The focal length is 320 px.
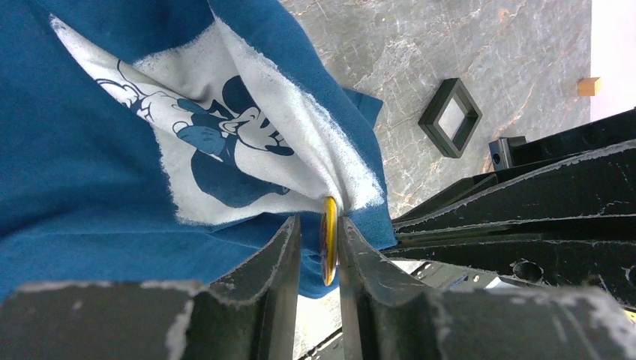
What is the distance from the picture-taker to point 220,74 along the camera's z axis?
0.213 metres

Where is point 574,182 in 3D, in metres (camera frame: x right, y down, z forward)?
(0.083, 0.001, 0.106)

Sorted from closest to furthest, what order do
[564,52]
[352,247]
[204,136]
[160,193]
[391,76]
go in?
[352,247] < [204,136] < [160,193] < [391,76] < [564,52]

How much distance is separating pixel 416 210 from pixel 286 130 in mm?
81

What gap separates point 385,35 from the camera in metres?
0.332

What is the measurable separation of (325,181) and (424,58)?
282mm

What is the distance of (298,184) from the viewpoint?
0.529ft

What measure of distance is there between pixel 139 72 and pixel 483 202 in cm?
20.8

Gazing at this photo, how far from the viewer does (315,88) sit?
14.9cm

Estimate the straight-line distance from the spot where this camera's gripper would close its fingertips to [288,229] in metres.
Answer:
0.031

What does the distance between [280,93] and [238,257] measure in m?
0.164

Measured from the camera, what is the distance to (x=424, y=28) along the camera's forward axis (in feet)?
1.174

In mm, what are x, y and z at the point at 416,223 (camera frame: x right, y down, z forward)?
(43, 20, 148)

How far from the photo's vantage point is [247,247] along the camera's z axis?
0.809 ft

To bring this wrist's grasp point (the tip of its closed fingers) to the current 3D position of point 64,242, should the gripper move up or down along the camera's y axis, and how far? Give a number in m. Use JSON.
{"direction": "down", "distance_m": 0.021}

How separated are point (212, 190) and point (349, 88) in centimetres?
17.0

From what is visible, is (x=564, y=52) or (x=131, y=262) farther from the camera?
(x=564, y=52)

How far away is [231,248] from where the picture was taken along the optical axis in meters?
0.264

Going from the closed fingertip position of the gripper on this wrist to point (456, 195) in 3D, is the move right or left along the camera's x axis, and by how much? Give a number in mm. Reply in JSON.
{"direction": "right", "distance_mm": 74}

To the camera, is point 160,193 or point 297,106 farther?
point 160,193

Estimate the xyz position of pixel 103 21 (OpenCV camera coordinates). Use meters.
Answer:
(-0.131, -0.095, 0.190)

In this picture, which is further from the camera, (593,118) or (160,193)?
(593,118)

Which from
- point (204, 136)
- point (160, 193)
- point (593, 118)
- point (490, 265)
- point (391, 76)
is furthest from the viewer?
point (593, 118)

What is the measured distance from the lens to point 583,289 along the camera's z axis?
0.109 feet

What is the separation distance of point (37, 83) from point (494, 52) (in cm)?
47.9

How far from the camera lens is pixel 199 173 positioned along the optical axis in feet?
0.740

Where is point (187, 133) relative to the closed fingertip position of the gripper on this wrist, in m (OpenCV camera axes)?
(-0.076, -0.046, 0.036)
